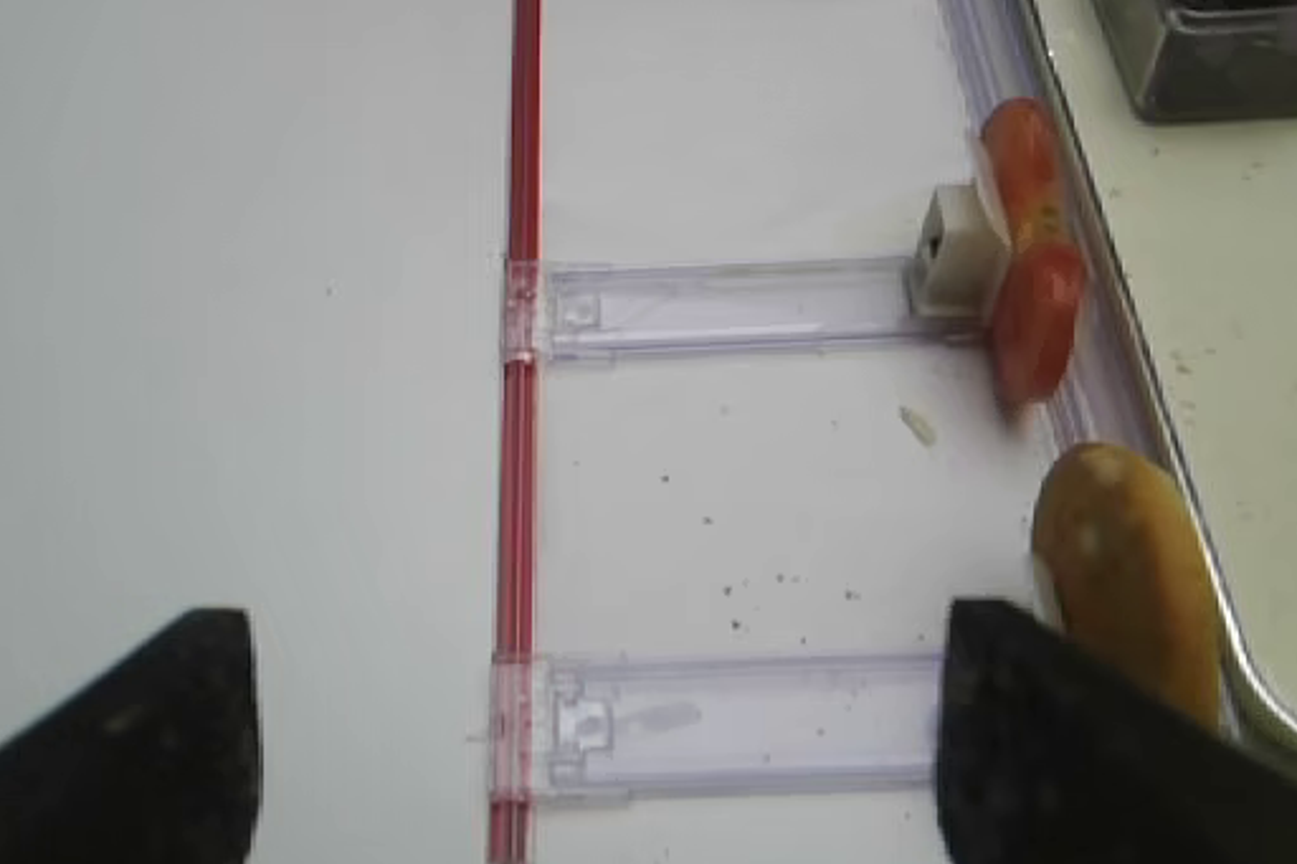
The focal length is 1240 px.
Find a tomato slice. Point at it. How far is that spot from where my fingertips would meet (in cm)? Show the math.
Where the fingertips would meet: at (600, 690), depth: about 12.1 cm
Tomato slice: at (1039, 295), depth: about 34.0 cm
Forward = object depth - fingertip depth = 34.0 - 12.1 = 21.9 cm
Right of the fingertips: about 12.2 cm
Down from the fingertips: about -5.8 cm
Total distance = sqrt(forward^2 + right^2 + down^2) = sqrt(21.9^2 + 12.2^2 + (-5.8)^2) = 25.7 cm
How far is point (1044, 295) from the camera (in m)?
0.338
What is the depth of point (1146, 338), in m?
0.392
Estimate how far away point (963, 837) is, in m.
0.113
